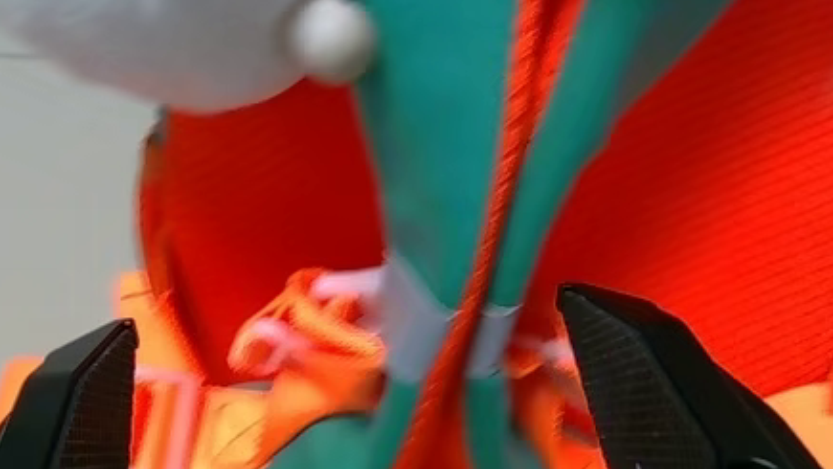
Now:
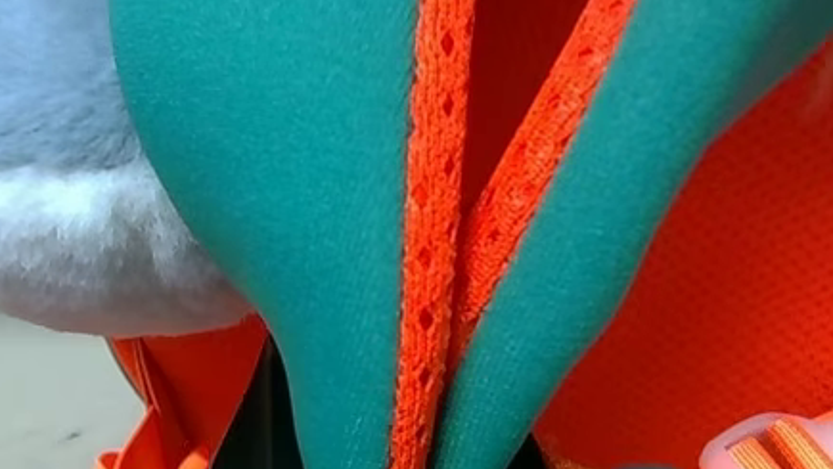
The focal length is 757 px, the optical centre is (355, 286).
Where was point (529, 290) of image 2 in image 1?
moved
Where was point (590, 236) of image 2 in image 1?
moved
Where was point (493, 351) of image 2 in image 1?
moved
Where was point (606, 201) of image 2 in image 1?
moved
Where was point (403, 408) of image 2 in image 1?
moved
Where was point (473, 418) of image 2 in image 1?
moved
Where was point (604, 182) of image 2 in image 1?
moved
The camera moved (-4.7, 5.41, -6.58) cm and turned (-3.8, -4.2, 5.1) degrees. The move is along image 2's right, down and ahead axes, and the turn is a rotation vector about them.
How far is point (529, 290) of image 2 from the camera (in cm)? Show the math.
In image 1: it moved, so can't triangulate
Depth ≈ 6.4 cm
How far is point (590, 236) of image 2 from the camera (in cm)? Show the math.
In image 1: it moved, so can't triangulate
Depth ≈ 6.2 cm
